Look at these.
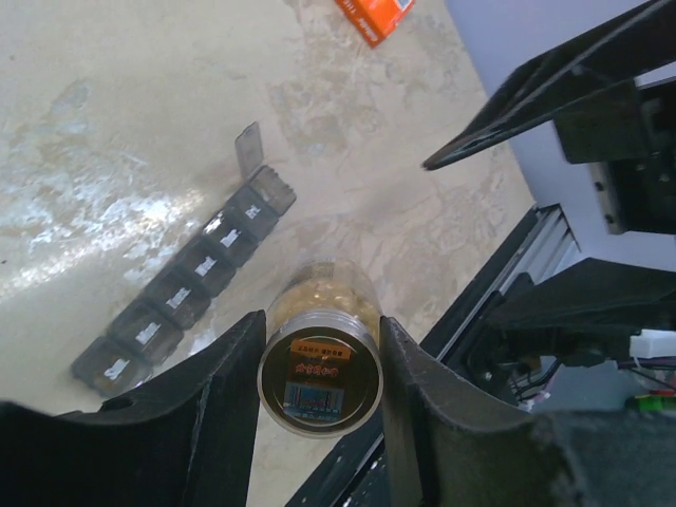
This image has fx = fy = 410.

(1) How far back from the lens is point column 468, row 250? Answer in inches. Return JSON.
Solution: {"estimate_in": 20.7}
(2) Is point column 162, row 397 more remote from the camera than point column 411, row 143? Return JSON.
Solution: {"estimate": false}
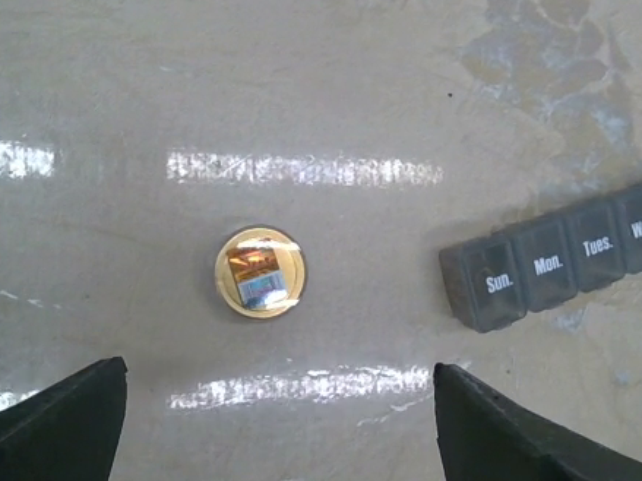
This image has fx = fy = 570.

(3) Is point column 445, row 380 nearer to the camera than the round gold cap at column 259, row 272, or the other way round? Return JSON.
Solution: {"estimate": "point column 445, row 380"}
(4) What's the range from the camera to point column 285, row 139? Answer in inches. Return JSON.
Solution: {"estimate_in": 9.6}
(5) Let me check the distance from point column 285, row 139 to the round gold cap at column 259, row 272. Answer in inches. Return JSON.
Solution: {"estimate_in": 2.3}
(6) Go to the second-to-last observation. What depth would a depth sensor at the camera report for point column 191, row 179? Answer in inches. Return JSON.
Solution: {"estimate_in": 12.4}
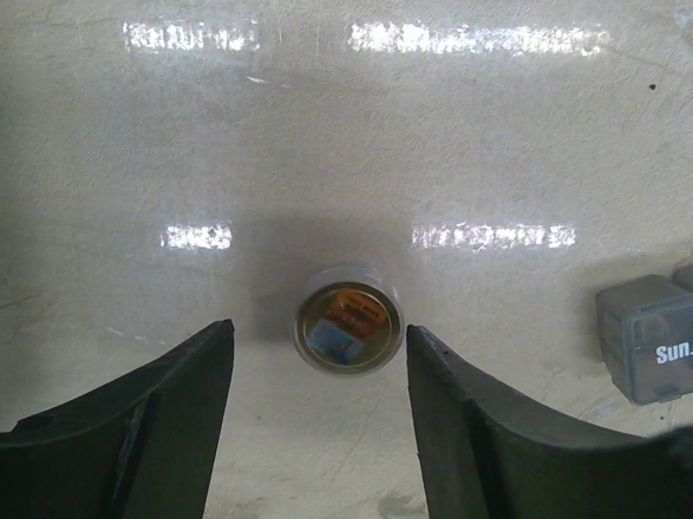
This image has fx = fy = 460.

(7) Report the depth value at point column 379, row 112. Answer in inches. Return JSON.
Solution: {"estimate_in": 5.8}
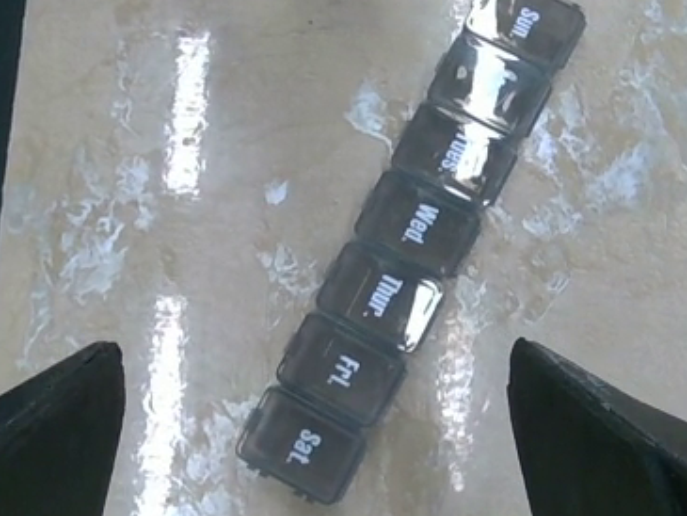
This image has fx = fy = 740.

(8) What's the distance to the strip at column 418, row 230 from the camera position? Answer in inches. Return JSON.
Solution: {"estimate_in": 10.2}
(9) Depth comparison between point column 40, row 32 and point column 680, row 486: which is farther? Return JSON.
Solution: {"estimate": "point column 40, row 32"}
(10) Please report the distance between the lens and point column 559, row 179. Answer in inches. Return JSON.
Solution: {"estimate_in": 11.2}
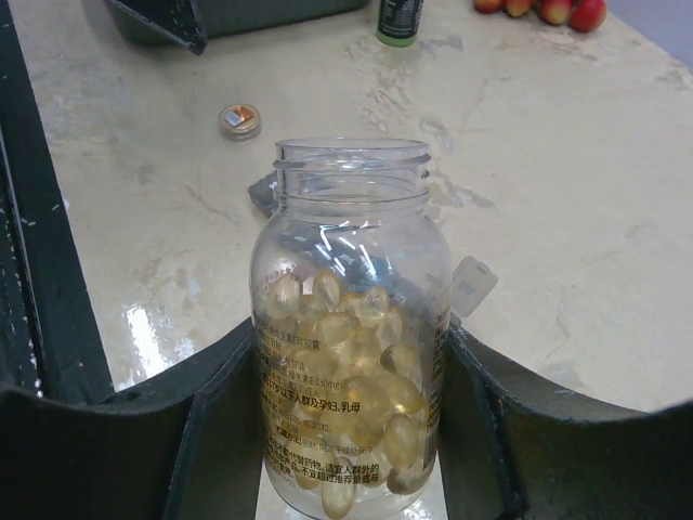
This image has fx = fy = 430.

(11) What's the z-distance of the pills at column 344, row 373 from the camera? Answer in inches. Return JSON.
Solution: {"estimate_in": 3.6}
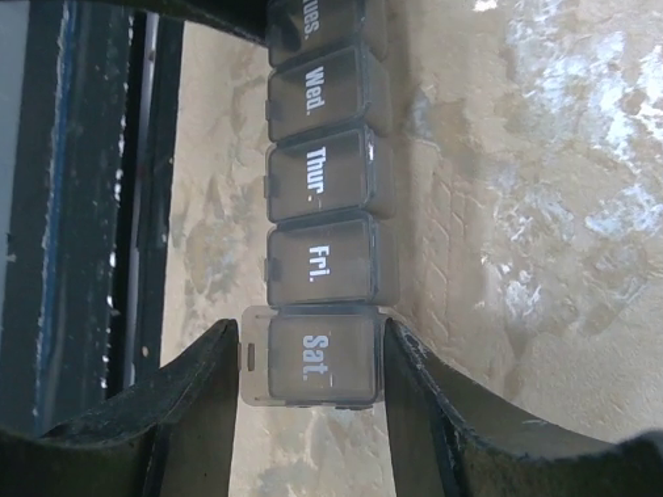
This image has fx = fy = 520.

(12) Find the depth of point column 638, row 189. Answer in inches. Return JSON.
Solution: {"estimate_in": 6.5}
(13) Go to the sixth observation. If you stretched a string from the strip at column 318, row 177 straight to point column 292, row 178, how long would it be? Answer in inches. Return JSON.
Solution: {"estimate_in": 0.4}
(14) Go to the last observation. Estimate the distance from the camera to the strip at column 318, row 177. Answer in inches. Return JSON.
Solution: {"estimate_in": 6.5}
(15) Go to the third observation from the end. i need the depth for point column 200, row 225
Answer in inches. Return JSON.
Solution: {"estimate_in": 11.1}
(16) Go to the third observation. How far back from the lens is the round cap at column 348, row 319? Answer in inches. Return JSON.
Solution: {"estimate_in": 6.1}
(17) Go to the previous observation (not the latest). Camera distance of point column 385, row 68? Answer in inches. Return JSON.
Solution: {"estimate_in": 18.8}
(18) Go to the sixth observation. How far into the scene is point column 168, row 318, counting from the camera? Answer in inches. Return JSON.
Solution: {"estimate_in": 10.6}
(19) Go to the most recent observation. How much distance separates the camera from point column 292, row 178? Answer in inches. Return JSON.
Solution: {"estimate_in": 6.7}
